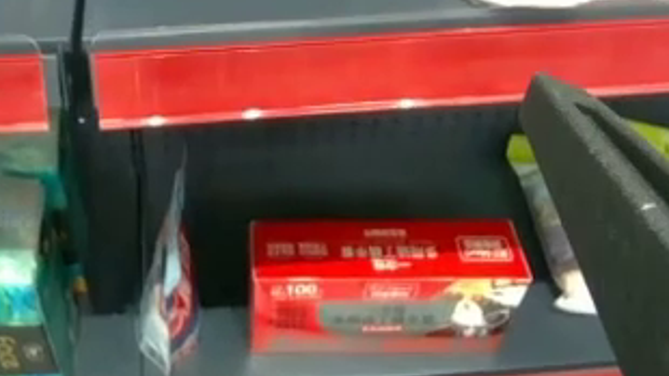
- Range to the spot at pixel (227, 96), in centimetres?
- 36.5 cm, roughly.
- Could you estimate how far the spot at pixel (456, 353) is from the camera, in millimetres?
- Somewhere near 713 mm.
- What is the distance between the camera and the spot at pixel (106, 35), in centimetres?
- I'd say 34.4 cm.
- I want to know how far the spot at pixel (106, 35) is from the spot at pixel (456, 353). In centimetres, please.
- Estimated: 49.0 cm.
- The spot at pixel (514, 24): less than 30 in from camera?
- Yes.
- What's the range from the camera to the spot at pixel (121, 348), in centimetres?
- Around 65.7 cm.
